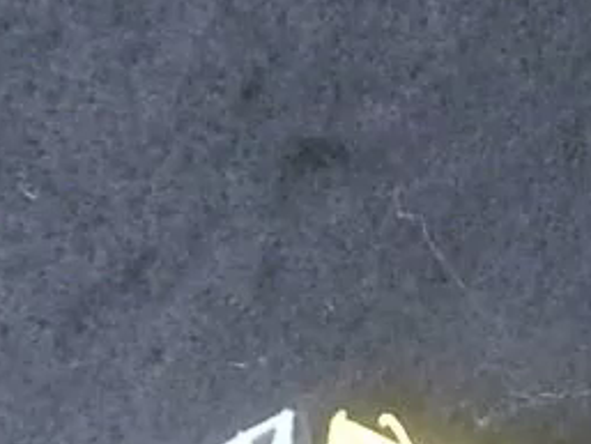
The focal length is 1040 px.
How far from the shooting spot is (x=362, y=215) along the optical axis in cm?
14.7

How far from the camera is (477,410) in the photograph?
0.462 ft

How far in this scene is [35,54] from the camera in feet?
0.514

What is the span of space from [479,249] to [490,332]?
12 mm

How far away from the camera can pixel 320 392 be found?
0.145 metres

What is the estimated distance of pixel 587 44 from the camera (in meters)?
0.145

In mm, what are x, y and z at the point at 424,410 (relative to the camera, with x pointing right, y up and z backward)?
(18, -26, -142)

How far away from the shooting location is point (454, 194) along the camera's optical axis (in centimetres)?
14.5

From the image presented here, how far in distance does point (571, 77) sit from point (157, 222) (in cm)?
6.2

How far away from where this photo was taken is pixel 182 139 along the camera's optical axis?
0.500 feet

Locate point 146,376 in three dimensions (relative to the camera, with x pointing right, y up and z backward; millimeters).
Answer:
(-21, -22, -149)

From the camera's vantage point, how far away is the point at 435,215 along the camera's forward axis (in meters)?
0.145

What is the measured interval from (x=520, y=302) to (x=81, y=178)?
65mm

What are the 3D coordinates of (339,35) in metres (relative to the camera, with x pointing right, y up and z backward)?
(0.006, 0.027, -0.150)

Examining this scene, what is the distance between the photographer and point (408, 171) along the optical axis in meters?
0.147

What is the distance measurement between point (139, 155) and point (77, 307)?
0.076ft

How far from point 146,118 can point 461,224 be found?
4.7 cm

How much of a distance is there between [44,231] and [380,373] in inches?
2.03
